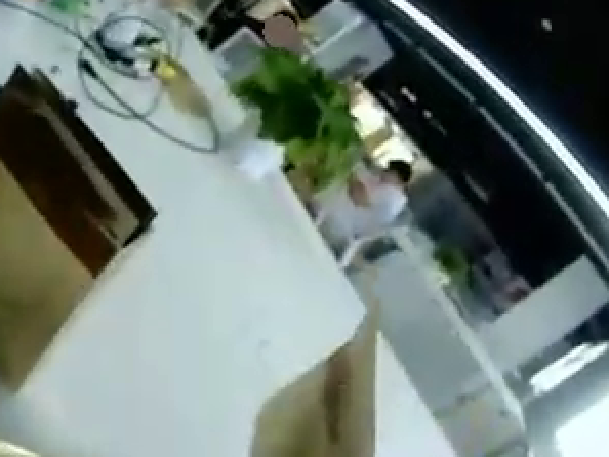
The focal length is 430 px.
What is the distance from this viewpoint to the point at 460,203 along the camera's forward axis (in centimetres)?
521.9

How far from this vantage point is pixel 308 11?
17.042 feet

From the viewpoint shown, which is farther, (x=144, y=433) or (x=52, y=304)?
(x=144, y=433)

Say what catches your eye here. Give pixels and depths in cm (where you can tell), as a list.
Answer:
- flat gold mask pouch (318, 437)
- table (189, 345): 44.1 cm

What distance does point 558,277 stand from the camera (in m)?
4.642

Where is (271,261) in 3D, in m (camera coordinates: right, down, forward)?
(-0.061, 0.060, 0.811)

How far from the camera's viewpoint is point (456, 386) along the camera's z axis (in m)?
1.174

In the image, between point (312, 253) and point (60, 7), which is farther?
point (312, 253)

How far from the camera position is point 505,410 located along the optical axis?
2.517m

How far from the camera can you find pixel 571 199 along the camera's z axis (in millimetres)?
4235

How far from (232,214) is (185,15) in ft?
3.367

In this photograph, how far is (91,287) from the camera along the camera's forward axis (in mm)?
205

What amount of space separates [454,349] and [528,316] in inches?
166.81

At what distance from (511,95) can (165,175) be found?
12.770ft

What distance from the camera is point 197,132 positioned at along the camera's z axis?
0.946 m

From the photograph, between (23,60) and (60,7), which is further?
(60,7)

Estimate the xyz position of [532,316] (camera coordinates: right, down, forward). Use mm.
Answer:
(2755, 995, 4691)

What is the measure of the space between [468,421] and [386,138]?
12.300 ft
